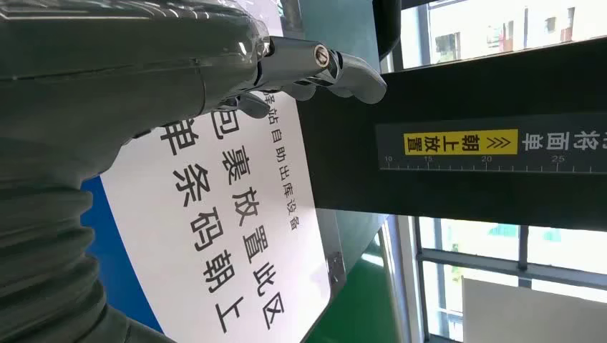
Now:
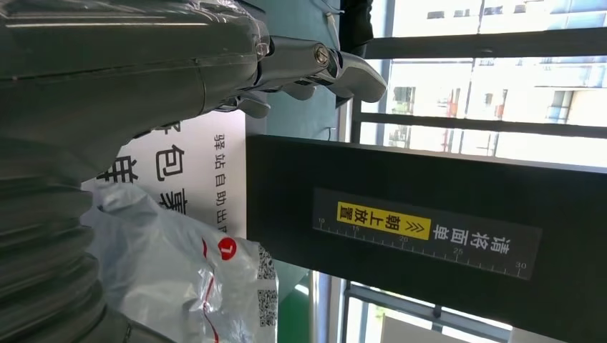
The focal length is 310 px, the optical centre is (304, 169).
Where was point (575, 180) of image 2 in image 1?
out of view
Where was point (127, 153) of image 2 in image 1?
hidden
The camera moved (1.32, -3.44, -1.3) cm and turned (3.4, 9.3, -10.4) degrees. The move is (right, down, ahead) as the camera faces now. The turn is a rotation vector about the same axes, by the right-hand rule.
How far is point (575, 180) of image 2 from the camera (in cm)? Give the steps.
Same point in image 1: out of view, so can't triangulate
Depth by eye ≈ 22.8 cm
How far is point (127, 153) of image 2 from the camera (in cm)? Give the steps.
Same point in image 1: hidden, so can't triangulate
Depth by eye ≈ 21.6 cm
